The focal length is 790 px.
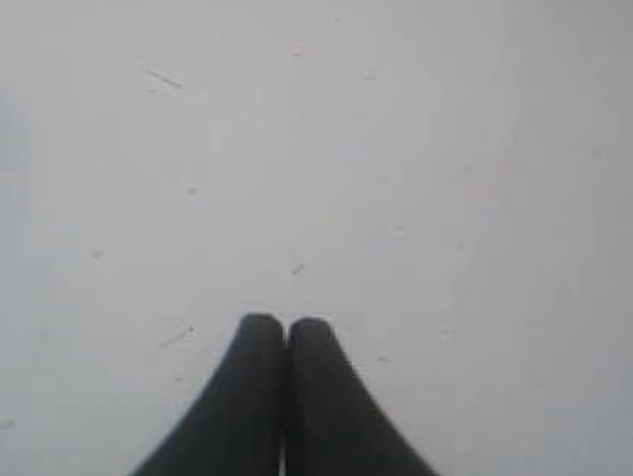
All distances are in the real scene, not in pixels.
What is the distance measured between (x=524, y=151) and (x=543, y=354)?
143 mm

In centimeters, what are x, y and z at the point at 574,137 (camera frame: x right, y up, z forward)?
(14.6, 5.7, 45.2)

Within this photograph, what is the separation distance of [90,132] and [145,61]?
0.08m

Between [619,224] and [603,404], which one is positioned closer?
[603,404]

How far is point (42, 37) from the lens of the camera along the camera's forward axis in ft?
1.70

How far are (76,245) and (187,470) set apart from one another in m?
0.31

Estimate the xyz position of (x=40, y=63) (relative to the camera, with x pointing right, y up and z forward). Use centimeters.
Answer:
(-17.6, 11.1, 49.4)

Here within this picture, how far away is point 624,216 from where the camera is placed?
40.2 cm

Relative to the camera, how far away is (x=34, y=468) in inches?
11.34

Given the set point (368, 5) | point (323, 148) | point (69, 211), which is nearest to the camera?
point (69, 211)

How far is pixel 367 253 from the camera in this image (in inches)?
14.77

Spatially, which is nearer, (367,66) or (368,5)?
(367,66)

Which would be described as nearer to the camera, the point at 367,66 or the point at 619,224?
the point at 619,224

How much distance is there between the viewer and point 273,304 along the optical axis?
0.35m

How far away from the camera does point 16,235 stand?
0.37m

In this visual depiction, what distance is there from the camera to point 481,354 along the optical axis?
334 millimetres

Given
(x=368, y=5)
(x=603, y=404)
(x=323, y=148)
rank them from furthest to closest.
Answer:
(x=368, y=5) → (x=323, y=148) → (x=603, y=404)

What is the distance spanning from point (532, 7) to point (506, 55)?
3.12 inches

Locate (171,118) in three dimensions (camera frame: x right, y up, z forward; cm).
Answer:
(-8.4, 6.9, 45.2)

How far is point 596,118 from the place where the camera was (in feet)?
1.53

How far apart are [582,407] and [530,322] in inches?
1.70

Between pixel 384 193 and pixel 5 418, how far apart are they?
206 millimetres

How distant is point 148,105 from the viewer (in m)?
0.46
